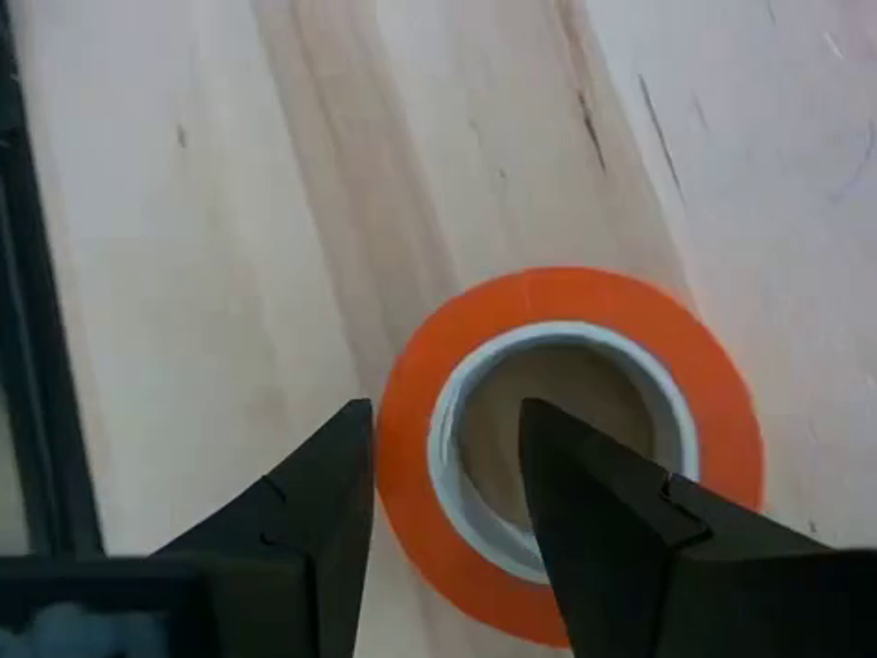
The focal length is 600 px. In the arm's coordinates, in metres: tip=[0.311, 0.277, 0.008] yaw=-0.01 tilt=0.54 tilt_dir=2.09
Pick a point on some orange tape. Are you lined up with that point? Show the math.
Orange tape: at (543, 294)
Going straight down, the gripper lands at: (461, 434)
Error right in the image ≈ 0.015 m
Error up in the image ≈ 0.025 m
Image right, in the arm's axes = (cos(yaw), sin(yaw)) = (cos(-0.01), sin(-0.01)) = (1.000, -0.010)
Image up, in the arm's axes = (-sin(yaw), cos(yaw)) = (0.010, 1.000)
Move = error right × image right + error up × image up = 0.015 × (1.000, -0.010) + 0.025 × (0.010, 1.000) = (0.015, 0.025) m
Target = tip + move = (0.311, 0.277) + (0.015, 0.025) = (0.326, 0.302) m
Distance to move = √(0.015² + 0.025²) = 0.029 m
Lined up (within 0.02 m)? 0.029 ≥ 0.02, so no
